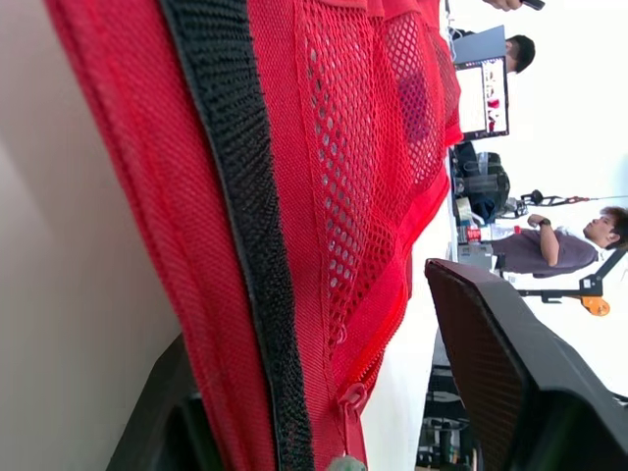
Q1. Range to pixel x=224, y=425?
A1. 0.061m.

Q2. Is pixel x=340, y=280 at a shallower depth than pixel x=206, y=419?
A2. Nope.

Q3. What distance is the black strip at x=245, y=245 from the camera at?
A3. 0.061m.

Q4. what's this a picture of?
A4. a close-up of a red fabric item with mesh panels, a black strip and a zipper, with a sideways view of a room with people behind it.

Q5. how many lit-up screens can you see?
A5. just one

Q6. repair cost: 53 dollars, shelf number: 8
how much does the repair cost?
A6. 53 dollars

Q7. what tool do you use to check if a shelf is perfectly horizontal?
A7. a spirit level

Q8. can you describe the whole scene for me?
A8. a red mesh and fabric item with a zipper fills much of the view, with dark gripper parts near the bottom. the background looks turned on its side, with a person in a purplish-grey shirt, part of another person's head by a monitor, and assorted gear against a white wall.

